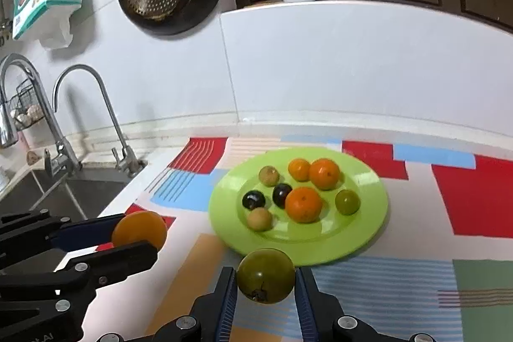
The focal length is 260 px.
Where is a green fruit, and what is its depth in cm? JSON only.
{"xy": [265, 275], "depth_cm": 10.7}
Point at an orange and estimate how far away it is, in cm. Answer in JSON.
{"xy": [138, 227], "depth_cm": 13.7}
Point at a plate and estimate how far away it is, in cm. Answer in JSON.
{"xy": [371, 218], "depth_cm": 26.4}
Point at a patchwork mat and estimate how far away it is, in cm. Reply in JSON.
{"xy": [472, 209], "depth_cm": 26.7}
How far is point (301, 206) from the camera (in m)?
0.273
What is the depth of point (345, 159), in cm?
35.2
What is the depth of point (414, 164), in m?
0.354
